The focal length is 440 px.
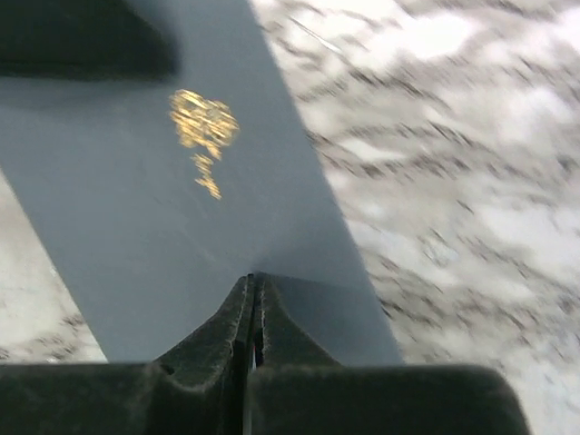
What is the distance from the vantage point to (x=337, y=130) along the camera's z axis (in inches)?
5.36

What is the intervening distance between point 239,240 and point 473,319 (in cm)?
8.1

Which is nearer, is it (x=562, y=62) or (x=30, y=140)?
(x=562, y=62)

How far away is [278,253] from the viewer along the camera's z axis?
14.8 cm

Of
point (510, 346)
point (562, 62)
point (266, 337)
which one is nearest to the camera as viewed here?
point (266, 337)

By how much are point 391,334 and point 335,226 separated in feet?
0.138

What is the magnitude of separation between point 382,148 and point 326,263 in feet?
0.135

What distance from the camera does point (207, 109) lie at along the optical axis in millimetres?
141

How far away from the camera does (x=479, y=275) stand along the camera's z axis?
13.8 cm

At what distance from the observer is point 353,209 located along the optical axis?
14.1cm

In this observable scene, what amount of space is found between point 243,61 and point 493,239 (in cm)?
9.5

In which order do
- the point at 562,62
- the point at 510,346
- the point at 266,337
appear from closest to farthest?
the point at 266,337, the point at 562,62, the point at 510,346

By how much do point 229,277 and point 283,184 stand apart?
39 millimetres

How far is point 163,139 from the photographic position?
0.145 metres

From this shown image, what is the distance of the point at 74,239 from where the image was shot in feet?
0.526

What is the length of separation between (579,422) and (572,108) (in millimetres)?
102

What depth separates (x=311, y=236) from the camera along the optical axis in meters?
0.145

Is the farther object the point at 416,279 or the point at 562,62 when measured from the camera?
the point at 416,279

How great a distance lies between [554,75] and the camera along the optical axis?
4.82 inches

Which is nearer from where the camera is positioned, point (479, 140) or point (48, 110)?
point (479, 140)

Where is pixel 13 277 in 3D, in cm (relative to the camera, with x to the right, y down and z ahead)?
(-11.3, 2.5, 17.2)

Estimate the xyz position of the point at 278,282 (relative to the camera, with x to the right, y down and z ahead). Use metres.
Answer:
(-0.004, 0.022, 0.150)

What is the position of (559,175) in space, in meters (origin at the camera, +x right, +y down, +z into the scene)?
(0.078, -0.012, 0.128)
